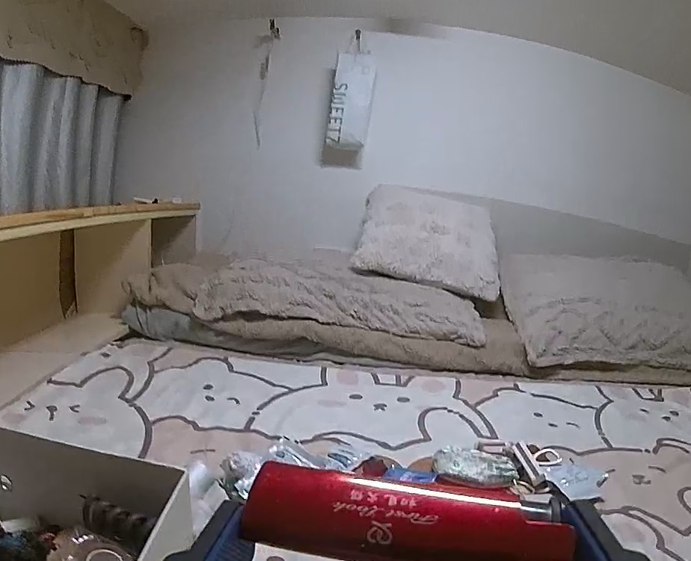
Prompt: Say which is nearer to the lens: the surface at (324, 445) or the surface at (405, 196). Answer in a sentence.
Response: Between the surface at (405, 196) and the surface at (324, 445), the nearer to the camera turns out to be the surface at (324, 445).

Prompt: How long would a straight line from the surface at (223, 128) to the surface at (324, 445) be? Answer in a sentence.
Response: Between the surface at (223, 128) and the surface at (324, 445), the distance is 3.7 ft.

Prompt: How far back from the surface at (407, 388) is the surface at (189, 226) along the optical axis? Answer in a sentence.
Response: The additional distance from the camera to the surface at (189, 226), beyond the surface at (407, 388), is 1.9 ft.

Prompt: Has the surface at (535, 166) got more than 8 ft of space between it and the camera? Yes or no?
Response: no

